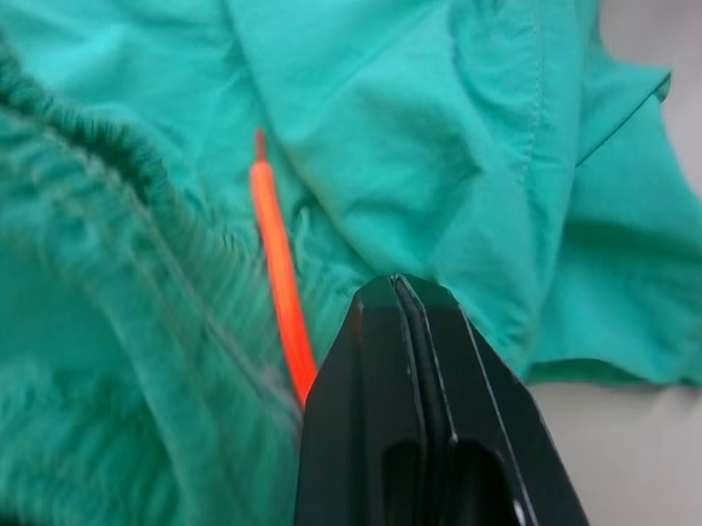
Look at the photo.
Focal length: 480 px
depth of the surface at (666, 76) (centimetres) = 11.8
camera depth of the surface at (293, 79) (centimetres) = 11.9
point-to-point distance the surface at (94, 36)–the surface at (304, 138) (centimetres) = 7.2
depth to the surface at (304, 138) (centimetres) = 11.2
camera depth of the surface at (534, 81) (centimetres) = 11.0
